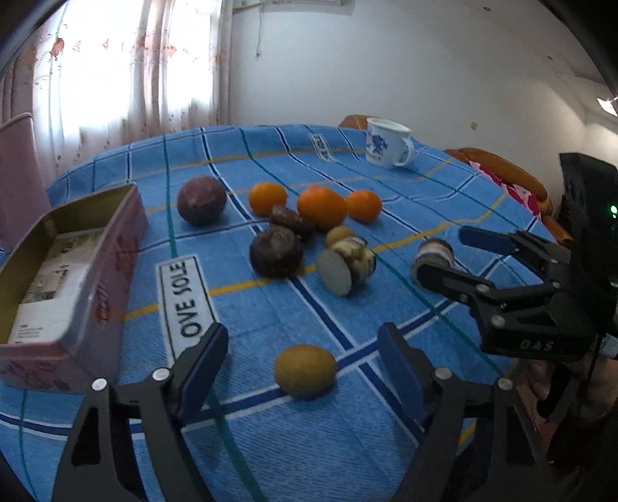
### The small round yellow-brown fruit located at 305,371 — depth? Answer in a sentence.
From the lens, the small round yellow-brown fruit located at 305,371 is about 93 mm away.

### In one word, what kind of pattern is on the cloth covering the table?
Checked

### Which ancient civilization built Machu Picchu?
The Inca

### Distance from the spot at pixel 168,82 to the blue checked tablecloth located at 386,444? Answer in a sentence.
The blue checked tablecloth located at 386,444 and the spot at pixel 168,82 sit about 1892 mm from each other.

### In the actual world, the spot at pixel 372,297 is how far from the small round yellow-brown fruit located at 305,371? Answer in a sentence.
The spot at pixel 372,297 and the small round yellow-brown fruit located at 305,371 sit about 82 mm from each other.

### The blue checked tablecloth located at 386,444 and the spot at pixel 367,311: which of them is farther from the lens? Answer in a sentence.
Comparing the blue checked tablecloth located at 386,444 with the spot at pixel 367,311, the object at greater depth is the spot at pixel 367,311.

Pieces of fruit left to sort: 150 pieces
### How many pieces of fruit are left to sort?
150 pieces

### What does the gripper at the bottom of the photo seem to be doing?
It seems to be about to pick up a small fruit from the table.

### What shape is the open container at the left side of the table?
Rectangular, like a box

